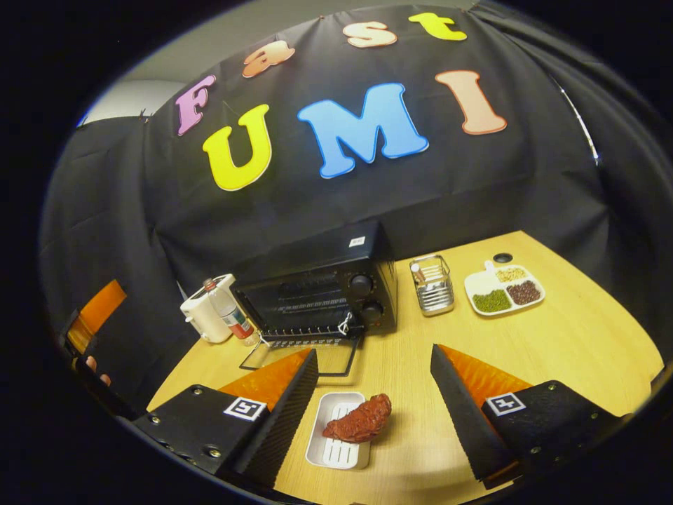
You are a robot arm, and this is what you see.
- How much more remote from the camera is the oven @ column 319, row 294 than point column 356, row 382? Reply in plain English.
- Looks like 10.0 in.
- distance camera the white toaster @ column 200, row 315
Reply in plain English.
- 21.6 in.
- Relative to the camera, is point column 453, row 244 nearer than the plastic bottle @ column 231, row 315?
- Nope.
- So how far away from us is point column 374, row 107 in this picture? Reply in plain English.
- Estimated at 22.5 in.
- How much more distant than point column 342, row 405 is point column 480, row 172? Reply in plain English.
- Point column 480, row 172 is farther by 11.7 in.
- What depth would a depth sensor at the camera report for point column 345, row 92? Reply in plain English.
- 22.5 in from the camera.
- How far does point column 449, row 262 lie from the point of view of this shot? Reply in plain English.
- Maybe 22.7 in.
